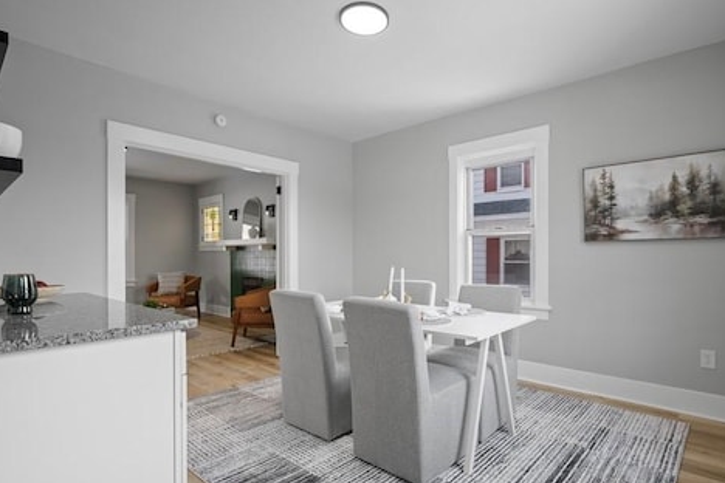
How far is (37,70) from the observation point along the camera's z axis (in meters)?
2.86

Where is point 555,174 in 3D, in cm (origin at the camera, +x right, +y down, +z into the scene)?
(157, -54, 327)

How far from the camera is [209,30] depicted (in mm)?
2632

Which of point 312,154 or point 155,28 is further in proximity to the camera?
point 312,154

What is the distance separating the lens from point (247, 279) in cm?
673

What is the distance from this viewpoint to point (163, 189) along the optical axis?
7826 millimetres

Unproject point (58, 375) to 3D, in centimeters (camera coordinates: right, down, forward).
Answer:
(-77, 34, 107)

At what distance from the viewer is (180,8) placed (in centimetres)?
242

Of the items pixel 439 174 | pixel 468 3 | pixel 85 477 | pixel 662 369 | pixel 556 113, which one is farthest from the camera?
pixel 439 174

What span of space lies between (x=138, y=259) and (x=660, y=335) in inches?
302

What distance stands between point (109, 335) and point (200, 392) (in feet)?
7.81

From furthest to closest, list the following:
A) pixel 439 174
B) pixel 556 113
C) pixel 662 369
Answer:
pixel 439 174 → pixel 556 113 → pixel 662 369

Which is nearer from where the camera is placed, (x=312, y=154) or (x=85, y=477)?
(x=85, y=477)

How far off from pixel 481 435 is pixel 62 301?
2169 mm

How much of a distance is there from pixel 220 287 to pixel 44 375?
6681 mm

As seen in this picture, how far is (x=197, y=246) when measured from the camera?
806cm

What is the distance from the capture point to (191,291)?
678 cm

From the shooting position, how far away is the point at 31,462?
1.03m

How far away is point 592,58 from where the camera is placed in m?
2.80

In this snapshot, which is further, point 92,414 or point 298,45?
point 298,45

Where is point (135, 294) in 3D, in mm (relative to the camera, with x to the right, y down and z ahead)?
(-4013, 976, 7548)

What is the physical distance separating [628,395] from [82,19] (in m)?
4.29

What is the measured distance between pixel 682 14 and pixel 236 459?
348 cm
